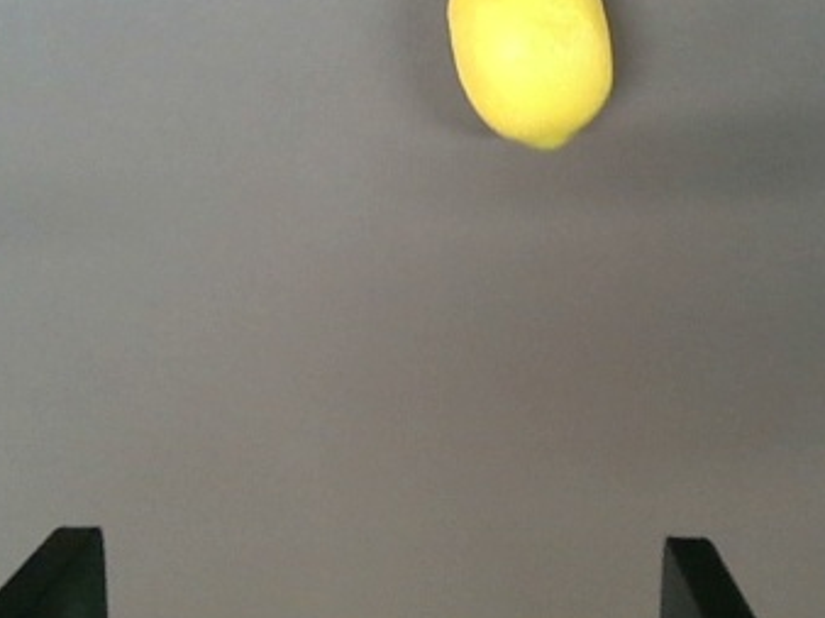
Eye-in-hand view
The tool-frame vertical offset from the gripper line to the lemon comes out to 4.9 inches up.
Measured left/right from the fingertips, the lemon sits 1.6 inches to the right.
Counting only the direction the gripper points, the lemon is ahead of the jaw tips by 8.1 inches.
